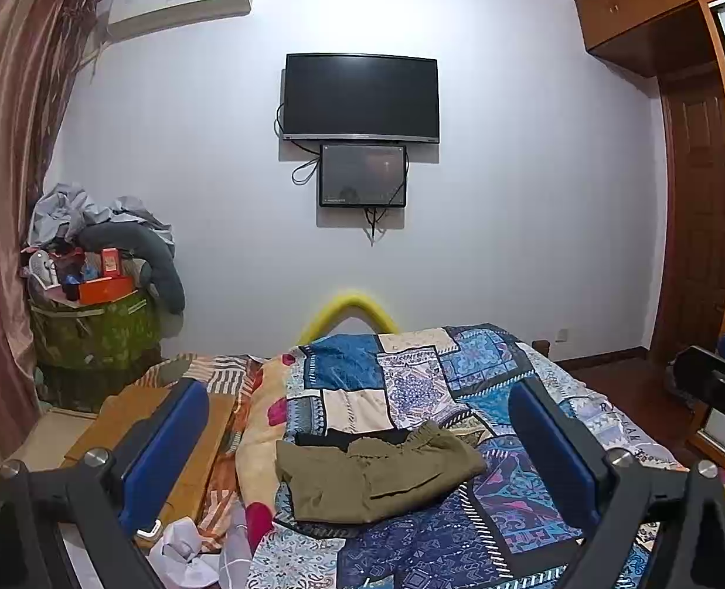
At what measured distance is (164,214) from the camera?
1.58 metres

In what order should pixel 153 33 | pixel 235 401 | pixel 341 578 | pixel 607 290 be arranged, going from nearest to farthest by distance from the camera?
1. pixel 341 578
2. pixel 235 401
3. pixel 153 33
4. pixel 607 290

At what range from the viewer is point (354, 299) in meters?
1.75

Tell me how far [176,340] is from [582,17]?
10.297 ft

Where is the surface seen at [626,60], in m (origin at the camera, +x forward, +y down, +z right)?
(1.463, -1.476, 1.712)

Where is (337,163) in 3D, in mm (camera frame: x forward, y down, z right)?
(1545, -586, -110)

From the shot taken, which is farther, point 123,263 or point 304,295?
point 304,295

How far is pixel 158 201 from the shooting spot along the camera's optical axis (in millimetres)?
1561

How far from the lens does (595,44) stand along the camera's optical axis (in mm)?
1439

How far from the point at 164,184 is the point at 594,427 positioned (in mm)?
1947

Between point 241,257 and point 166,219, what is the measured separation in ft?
1.48

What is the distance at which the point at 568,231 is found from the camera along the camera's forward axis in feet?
5.95

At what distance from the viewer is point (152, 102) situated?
1436 millimetres

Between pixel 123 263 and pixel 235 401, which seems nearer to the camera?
pixel 235 401

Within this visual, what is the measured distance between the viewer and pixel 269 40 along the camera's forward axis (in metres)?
1.43

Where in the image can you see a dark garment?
(350, 437)

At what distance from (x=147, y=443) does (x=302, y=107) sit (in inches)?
65.63

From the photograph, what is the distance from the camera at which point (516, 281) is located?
1.85 meters
